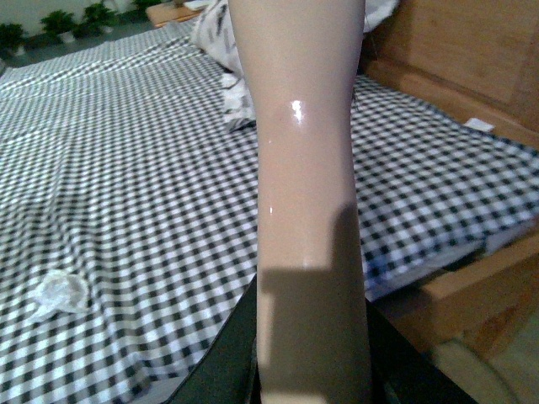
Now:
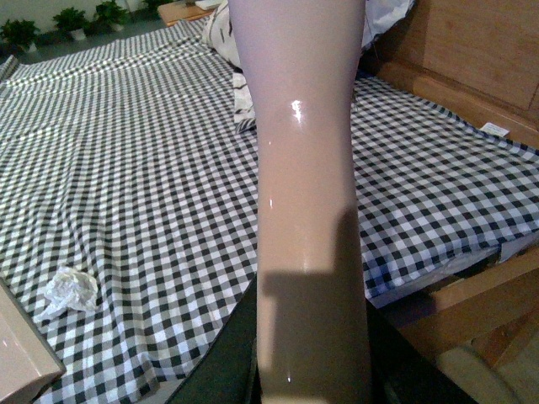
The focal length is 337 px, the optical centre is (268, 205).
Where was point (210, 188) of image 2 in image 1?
[201, 188]
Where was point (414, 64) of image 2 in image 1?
[401, 62]
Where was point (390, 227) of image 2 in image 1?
[378, 223]
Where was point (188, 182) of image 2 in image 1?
[178, 182]
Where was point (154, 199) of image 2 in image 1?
[144, 200]
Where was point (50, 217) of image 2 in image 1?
[40, 220]
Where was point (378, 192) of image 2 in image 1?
[366, 188]
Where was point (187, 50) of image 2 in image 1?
[176, 51]
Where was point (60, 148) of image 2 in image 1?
[49, 151]
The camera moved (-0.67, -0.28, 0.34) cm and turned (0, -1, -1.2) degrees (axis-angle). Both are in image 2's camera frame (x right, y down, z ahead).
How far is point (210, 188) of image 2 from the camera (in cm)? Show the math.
In image 1: (201, 188)
Lens distortion: small
With the camera's turn undone = (201, 188) rotated by (0, 1, 1.2) degrees = (207, 187)
Disparity in x = 207 - 210 = -3 px, too small to triangulate
Estimated depth: about 53.9 cm
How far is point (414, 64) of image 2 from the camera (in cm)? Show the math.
In image 1: (401, 62)
Lens distortion: small
With the camera's turn undone = (401, 62) rotated by (0, 1, 1.2) degrees = (411, 64)
Disparity in x = 411 - 414 = -3 px, too small to triangulate
Estimated depth: about 66.0 cm
